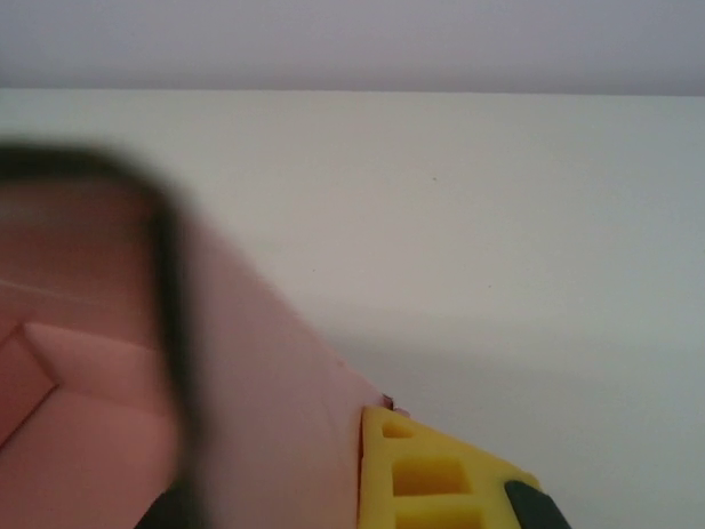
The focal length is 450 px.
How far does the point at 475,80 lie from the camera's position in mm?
459

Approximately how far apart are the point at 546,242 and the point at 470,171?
0.09 metres

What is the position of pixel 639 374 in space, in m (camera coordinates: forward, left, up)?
(0.176, -0.113, -0.043)

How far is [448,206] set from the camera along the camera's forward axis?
0.904 ft

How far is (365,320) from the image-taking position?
0.21m

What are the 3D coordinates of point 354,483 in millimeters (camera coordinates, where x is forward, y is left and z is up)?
(66, 0, -33)

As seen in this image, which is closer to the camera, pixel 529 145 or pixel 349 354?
pixel 349 354

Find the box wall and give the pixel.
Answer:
(267, 421)

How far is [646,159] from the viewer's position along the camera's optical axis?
0.30 meters

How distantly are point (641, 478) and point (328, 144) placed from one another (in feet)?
0.95

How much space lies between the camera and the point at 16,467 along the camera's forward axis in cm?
16.4

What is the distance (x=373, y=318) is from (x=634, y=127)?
0.890ft

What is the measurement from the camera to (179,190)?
1.039ft

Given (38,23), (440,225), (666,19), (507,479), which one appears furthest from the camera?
(38,23)

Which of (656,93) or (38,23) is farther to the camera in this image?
(38,23)

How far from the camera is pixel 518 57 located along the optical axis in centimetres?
43.8

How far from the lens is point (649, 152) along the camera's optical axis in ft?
1.00

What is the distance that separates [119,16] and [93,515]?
0.54 meters
